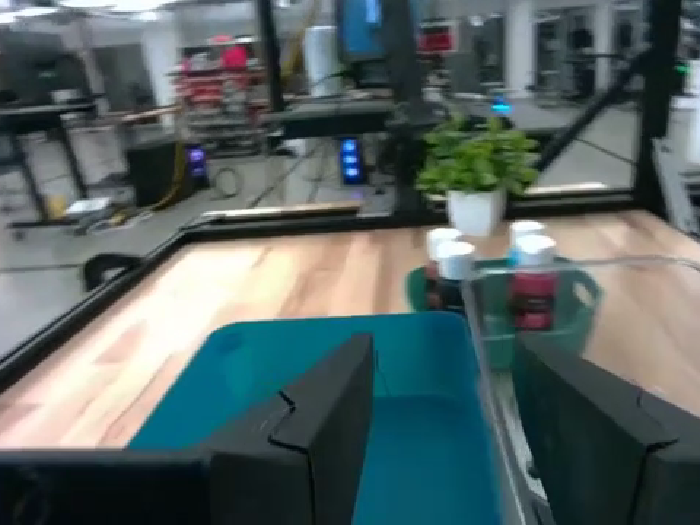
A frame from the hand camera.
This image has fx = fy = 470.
Question: How far must the jaws travel forward to reach the level of the teal tray at pixel [578, 298]? In m, please.
Answer: 0.230 m

Question: How much do the fingers need to go left or right to get in line with the teal tray at pixel [578, 298]? In m, please.
Answer: right 0.121 m

